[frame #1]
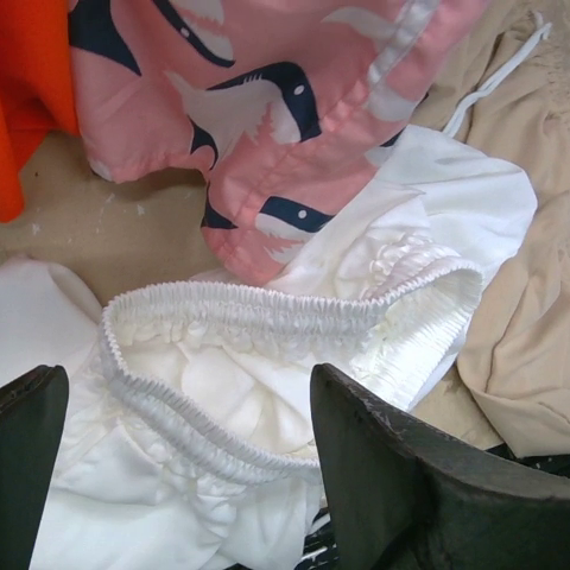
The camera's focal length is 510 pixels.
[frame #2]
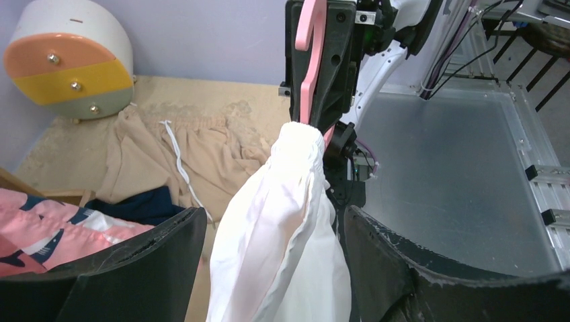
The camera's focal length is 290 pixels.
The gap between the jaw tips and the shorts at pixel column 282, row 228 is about 2.4 cm.
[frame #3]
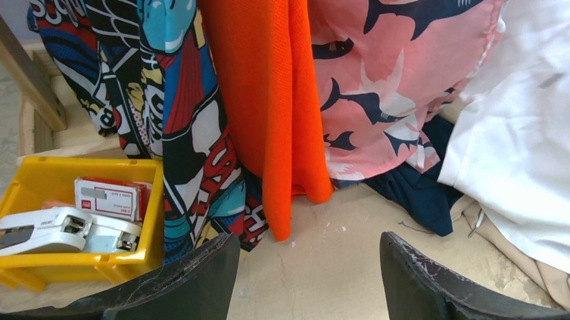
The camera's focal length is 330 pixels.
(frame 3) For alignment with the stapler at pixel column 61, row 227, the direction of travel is left.
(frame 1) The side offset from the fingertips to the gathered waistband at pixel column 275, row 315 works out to 3.8 cm right.
